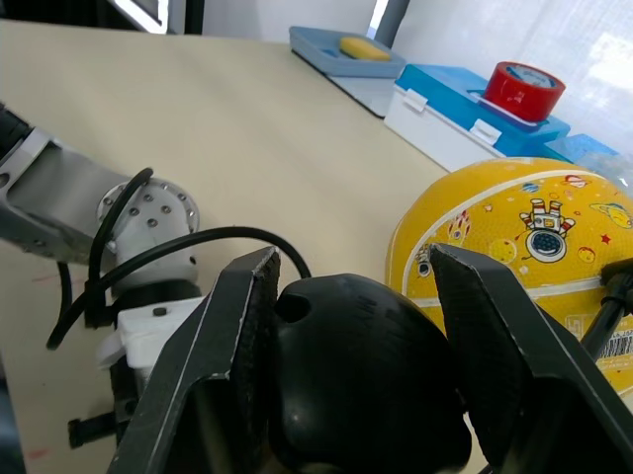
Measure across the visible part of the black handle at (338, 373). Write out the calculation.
Real span: about 3.5 cm
Opposite edges: (276, 373), (451, 373)
Span in the image = 451 - 276 = 175 px
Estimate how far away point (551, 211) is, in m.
0.209
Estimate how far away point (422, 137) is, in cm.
60.5
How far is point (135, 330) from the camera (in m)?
0.153
